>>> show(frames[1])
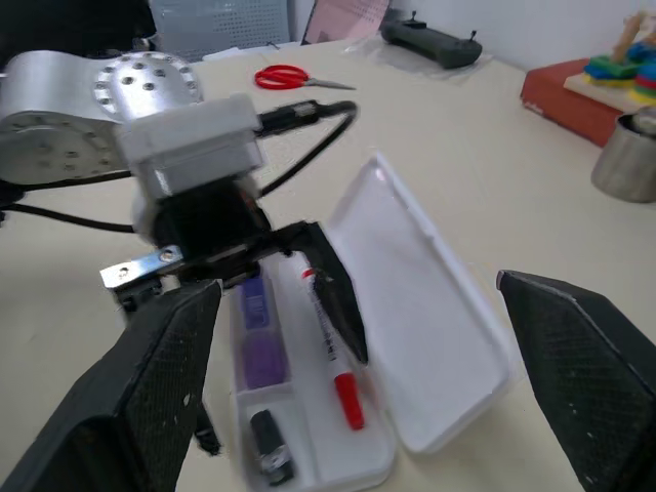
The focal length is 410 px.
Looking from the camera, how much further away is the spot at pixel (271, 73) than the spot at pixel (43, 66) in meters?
0.483
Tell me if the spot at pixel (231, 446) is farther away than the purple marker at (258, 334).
Nope.
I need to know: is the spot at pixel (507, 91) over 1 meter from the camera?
Nope.
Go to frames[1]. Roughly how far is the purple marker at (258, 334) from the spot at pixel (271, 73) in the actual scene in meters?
0.541
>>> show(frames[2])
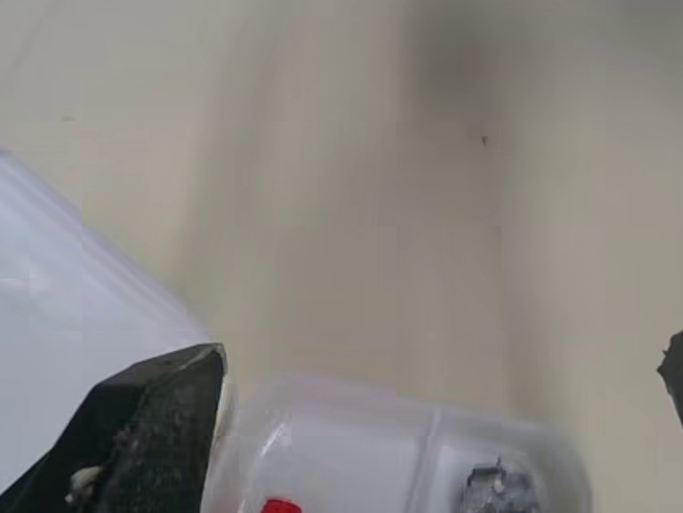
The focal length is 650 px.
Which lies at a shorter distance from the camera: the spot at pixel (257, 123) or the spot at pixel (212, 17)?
spot at pixel (257, 123)
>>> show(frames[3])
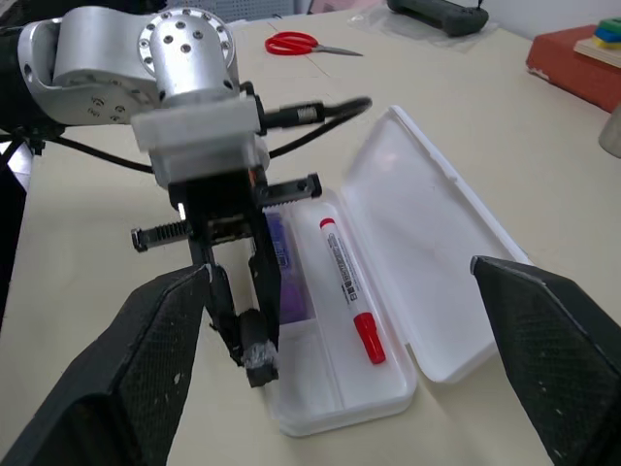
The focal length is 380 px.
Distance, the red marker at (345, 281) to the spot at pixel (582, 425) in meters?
0.225
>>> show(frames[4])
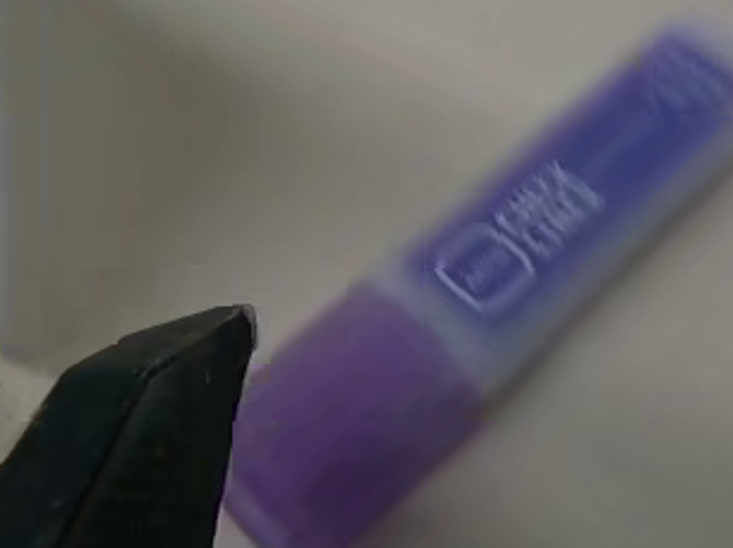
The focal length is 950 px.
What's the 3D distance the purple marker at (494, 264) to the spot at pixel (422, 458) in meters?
0.030
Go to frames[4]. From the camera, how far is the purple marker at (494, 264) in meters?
0.140
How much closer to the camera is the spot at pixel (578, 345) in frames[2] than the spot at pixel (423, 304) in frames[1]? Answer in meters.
0.047
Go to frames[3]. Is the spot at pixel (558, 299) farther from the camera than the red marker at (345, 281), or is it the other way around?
red marker at (345, 281)
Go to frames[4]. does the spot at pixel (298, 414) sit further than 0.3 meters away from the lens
Nope.
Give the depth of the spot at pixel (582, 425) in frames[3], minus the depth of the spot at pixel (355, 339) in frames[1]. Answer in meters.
-0.133
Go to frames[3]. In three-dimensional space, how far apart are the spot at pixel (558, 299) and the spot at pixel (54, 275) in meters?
0.335
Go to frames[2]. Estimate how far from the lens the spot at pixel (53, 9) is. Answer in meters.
0.362
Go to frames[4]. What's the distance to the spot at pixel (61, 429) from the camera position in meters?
0.073
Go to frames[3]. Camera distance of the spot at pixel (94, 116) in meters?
0.228
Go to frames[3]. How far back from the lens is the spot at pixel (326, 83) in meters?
0.551
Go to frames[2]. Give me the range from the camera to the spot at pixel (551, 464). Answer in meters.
0.161
